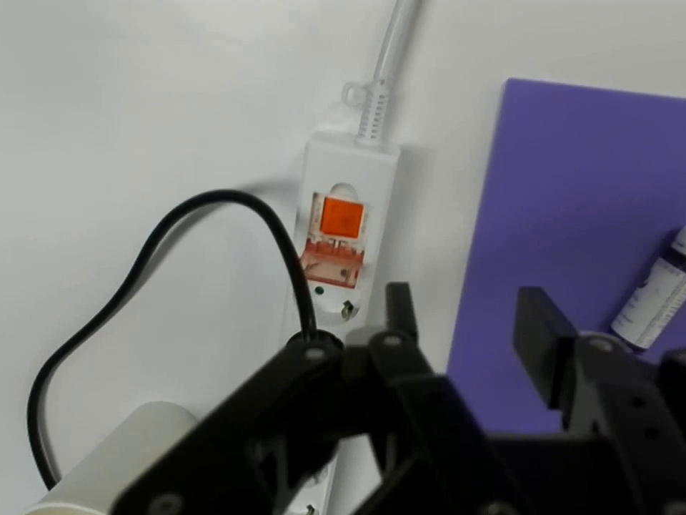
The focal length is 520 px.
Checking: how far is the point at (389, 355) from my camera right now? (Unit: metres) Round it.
0.12 metres
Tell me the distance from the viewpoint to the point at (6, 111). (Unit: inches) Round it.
13 inches
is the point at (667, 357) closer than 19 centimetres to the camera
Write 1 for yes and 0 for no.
1
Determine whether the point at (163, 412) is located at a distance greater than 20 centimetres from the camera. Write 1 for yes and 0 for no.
1
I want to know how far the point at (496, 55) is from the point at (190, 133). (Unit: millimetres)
182 millimetres
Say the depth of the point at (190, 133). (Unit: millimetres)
320 millimetres
